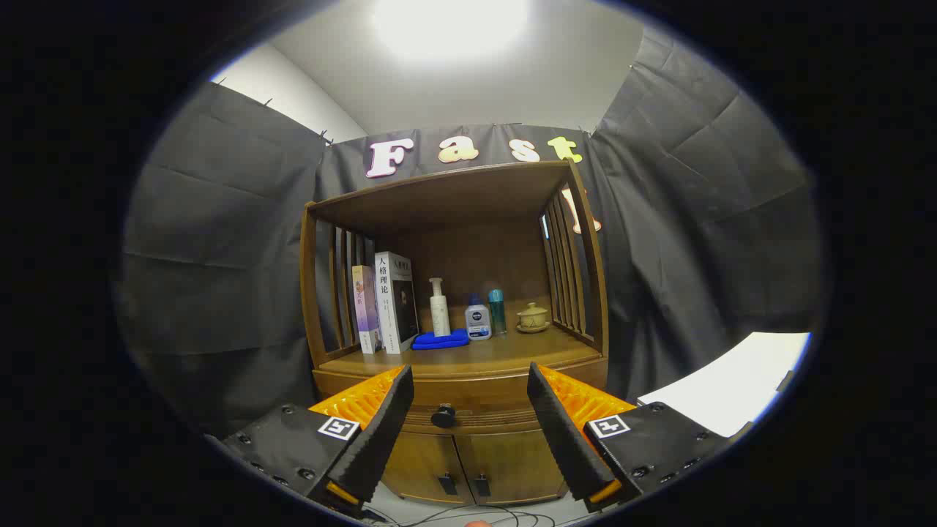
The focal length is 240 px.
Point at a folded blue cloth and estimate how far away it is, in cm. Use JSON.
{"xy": [438, 340], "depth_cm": 54.6}
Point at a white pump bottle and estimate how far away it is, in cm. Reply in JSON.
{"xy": [438, 308], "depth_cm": 62.8}
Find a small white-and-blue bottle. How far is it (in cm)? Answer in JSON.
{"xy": [478, 319], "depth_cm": 60.3}
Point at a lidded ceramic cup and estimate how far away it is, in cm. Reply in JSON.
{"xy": [532, 316], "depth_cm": 60.0}
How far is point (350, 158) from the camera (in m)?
1.219
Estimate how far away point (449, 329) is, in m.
0.633
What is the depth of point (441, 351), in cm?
50.7
